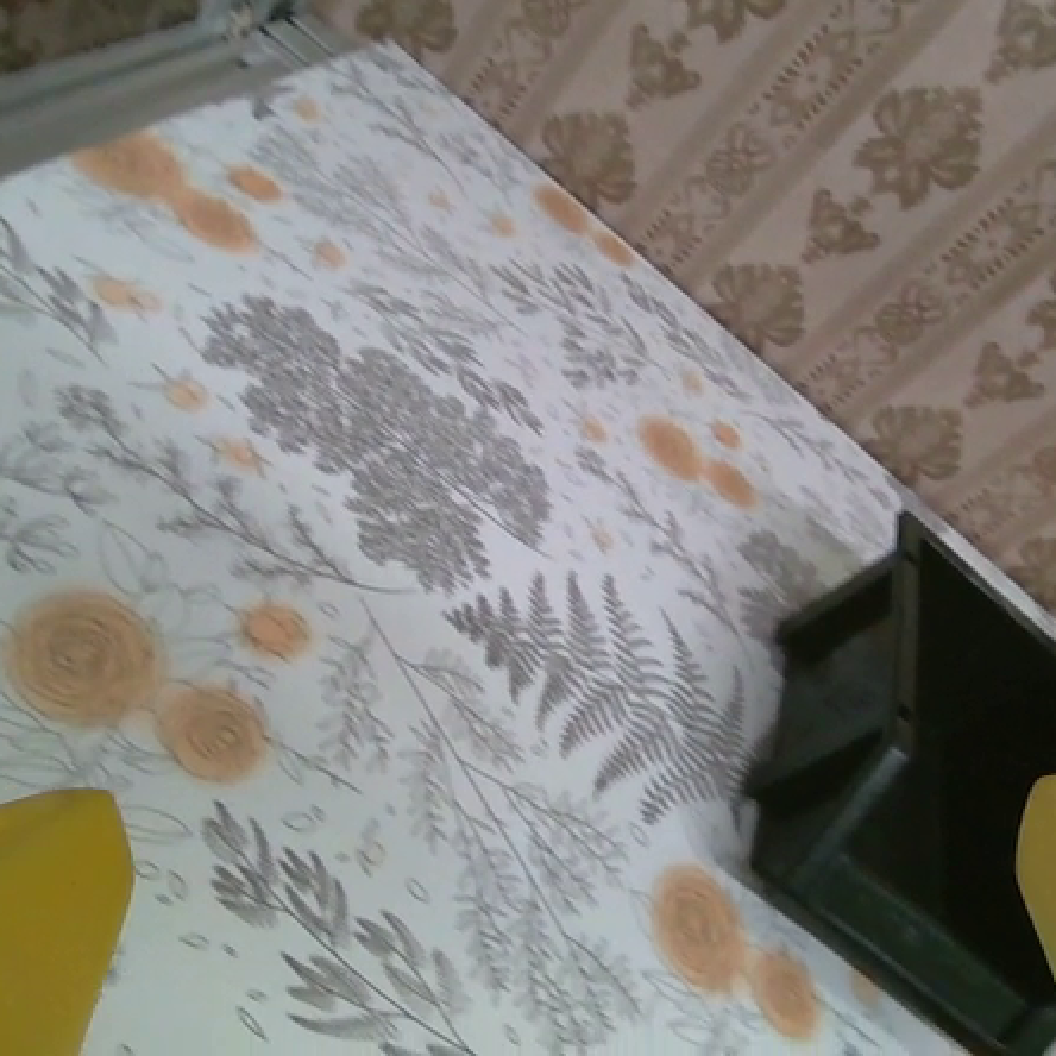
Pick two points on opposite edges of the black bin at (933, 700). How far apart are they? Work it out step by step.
Real span: about 18.2 cm
Edge pixels: (896, 995), (950, 551)
Apparent span = sqrt((950 - 896)^2 + (995 - 551)^2) = 447 px
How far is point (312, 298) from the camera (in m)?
0.389
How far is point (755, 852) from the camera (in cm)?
34.6
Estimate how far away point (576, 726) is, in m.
0.338
